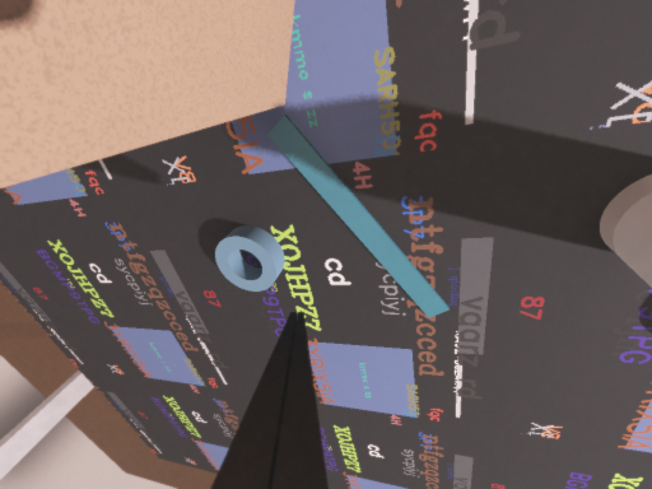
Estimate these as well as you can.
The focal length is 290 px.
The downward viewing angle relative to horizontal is 55 degrees.
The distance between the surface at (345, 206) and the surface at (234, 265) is 11.6 centimeters.
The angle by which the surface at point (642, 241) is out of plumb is 0 degrees.
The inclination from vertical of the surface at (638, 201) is 1 degree.
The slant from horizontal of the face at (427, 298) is 1 degree.
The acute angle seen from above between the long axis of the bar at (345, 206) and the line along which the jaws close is 46 degrees.
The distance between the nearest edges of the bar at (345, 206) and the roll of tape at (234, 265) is 6.1 centimeters.
